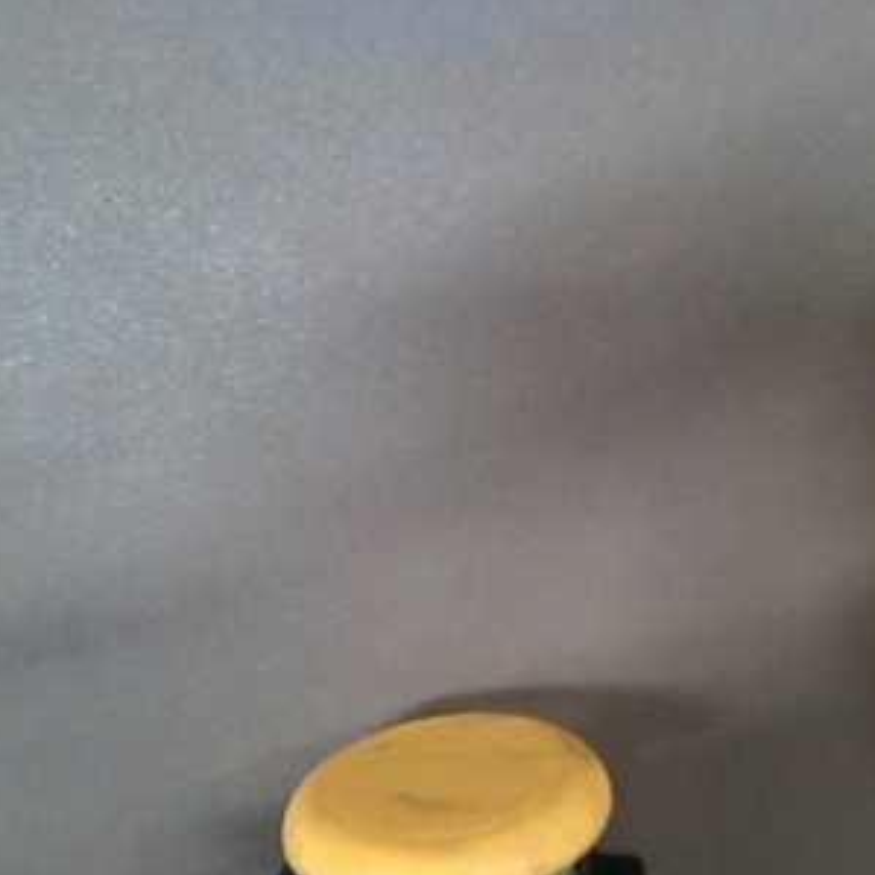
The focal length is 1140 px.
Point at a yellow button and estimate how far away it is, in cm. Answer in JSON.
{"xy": [443, 820], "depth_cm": 13.0}
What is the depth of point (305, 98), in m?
0.147
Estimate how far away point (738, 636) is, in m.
0.158
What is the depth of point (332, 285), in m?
0.151
